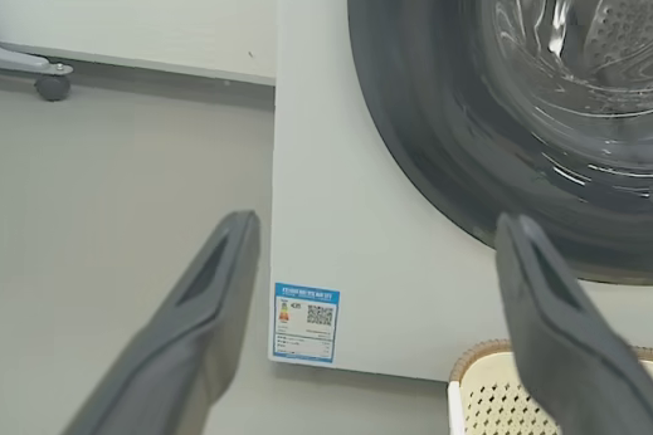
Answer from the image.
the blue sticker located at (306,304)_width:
6.4 centimeters
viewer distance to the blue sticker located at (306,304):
61.4 centimeters
